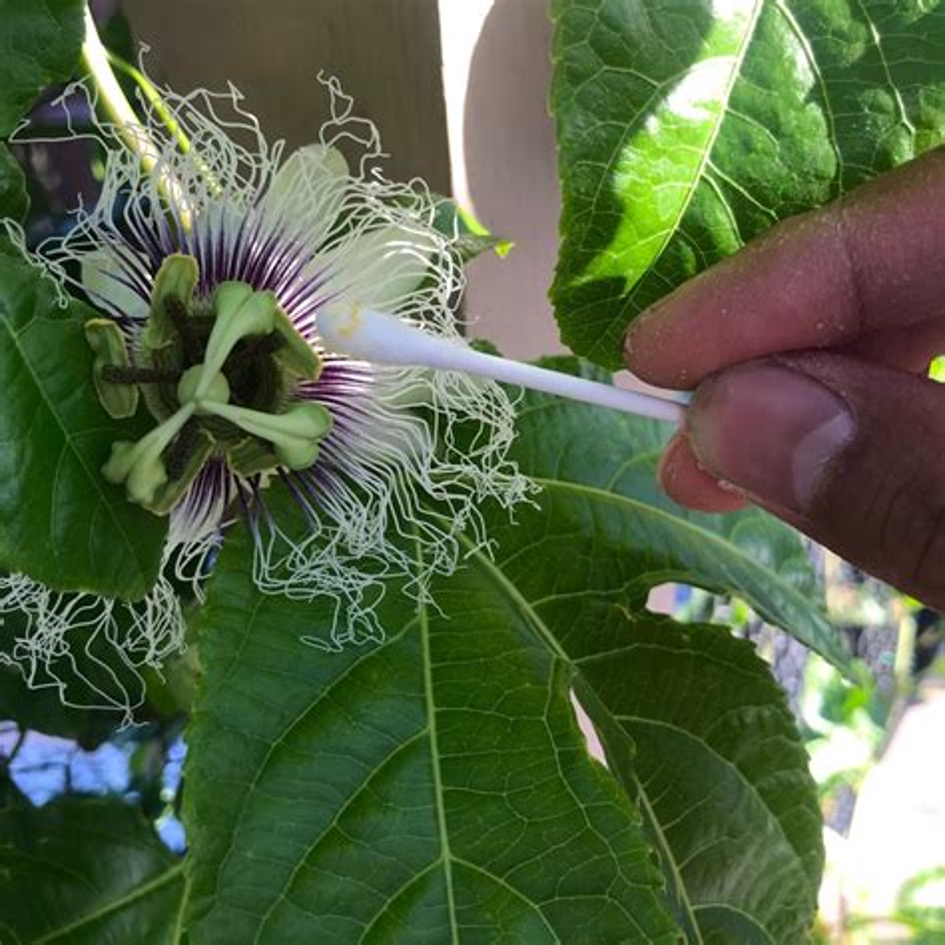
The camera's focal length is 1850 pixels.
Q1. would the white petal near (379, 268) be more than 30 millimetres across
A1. no

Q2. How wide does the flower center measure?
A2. 27 millimetres

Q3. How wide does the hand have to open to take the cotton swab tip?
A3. 6 millimetres

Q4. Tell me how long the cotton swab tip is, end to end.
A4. 15 millimetres

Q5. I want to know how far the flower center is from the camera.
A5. 216 millimetres

